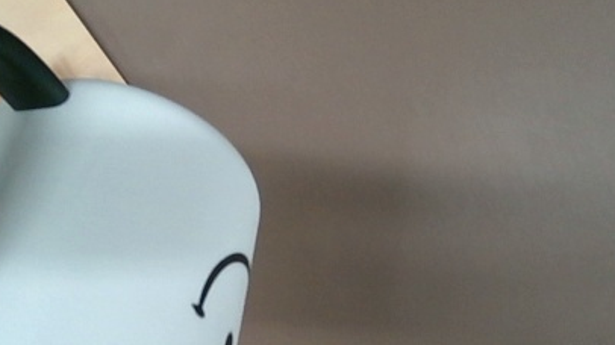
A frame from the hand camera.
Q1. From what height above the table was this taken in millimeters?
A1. 442

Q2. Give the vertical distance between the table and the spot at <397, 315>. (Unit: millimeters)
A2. 0

